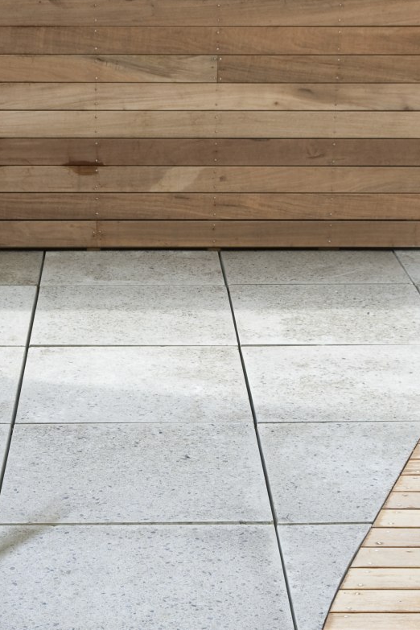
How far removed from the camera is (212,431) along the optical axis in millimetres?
3204

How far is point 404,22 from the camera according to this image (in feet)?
14.4

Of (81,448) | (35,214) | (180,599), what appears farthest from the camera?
(35,214)

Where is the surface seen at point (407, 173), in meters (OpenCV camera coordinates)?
(0.67, -0.48, 4.55)

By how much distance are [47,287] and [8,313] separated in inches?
10.2

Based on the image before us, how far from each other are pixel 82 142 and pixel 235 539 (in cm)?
212

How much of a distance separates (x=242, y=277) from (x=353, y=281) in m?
0.36

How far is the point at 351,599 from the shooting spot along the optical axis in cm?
246

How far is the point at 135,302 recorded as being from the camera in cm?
412

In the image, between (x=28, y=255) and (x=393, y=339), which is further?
(x=28, y=255)

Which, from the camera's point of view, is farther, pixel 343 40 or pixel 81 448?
pixel 343 40

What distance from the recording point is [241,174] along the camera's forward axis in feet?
14.8

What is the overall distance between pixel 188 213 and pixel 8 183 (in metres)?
0.63

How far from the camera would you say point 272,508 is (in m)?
2.83

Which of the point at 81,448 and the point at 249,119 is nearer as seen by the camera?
the point at 81,448

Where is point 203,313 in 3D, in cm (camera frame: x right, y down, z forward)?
(-2, 0, 403)

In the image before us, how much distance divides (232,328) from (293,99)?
954 millimetres

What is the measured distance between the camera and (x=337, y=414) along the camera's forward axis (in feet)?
10.9

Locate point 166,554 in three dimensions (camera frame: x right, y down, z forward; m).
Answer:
(-0.09, 0.48, 2.63)

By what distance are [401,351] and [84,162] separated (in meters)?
1.37

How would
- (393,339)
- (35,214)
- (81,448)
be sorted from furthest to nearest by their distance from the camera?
(35,214)
(393,339)
(81,448)

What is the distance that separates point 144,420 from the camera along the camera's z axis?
129 inches

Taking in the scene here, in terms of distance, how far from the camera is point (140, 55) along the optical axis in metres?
4.40
